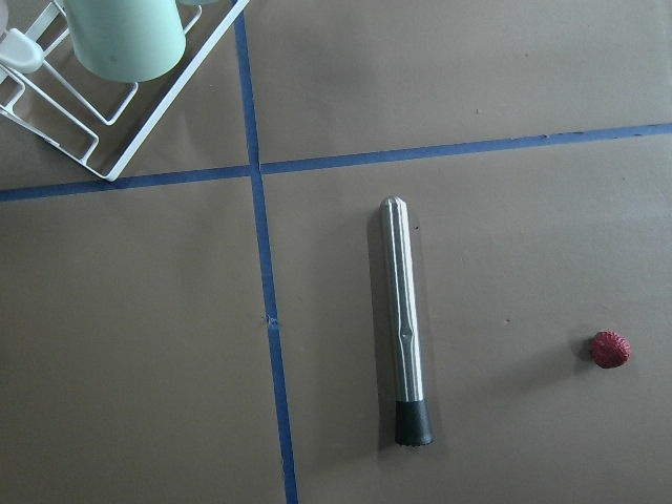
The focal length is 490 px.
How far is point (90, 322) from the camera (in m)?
0.411
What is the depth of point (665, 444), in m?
0.436
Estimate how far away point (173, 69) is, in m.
0.426
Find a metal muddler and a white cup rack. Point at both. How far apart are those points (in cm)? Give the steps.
Metal muddler: at (414, 425), depth ≈ 40.1 cm
White cup rack: at (101, 141), depth ≈ 42.0 cm
Offset in the image plane ≈ 35.7 cm
Depth offset = 42.0 − 40.1 = 1.9 cm
Total distance = √(offset in the image plane² + depth offset²) = √(35.7² + 1.9²) = 35.8 cm
